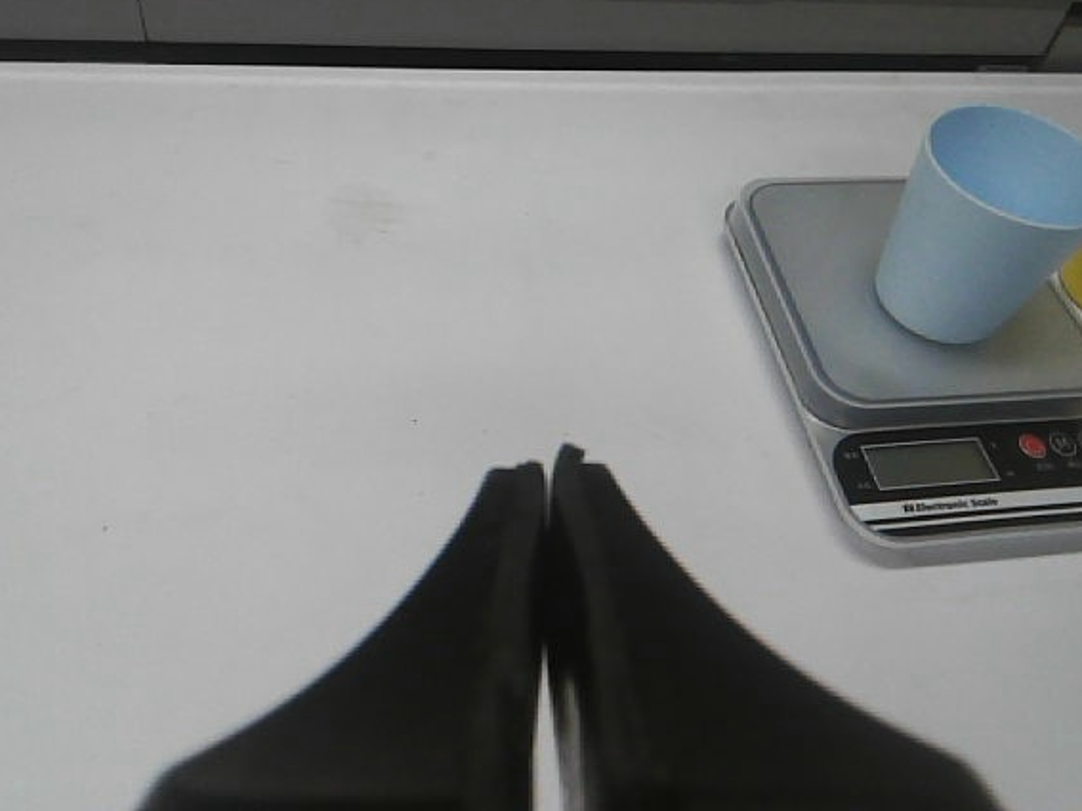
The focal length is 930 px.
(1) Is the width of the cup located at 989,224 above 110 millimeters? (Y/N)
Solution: N
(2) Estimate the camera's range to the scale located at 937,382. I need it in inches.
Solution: About 15.8 inches.
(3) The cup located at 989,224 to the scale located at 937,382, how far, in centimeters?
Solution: 7.9 centimeters or so.
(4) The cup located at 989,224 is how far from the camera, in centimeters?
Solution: It's roughly 35.5 centimeters from the lens.
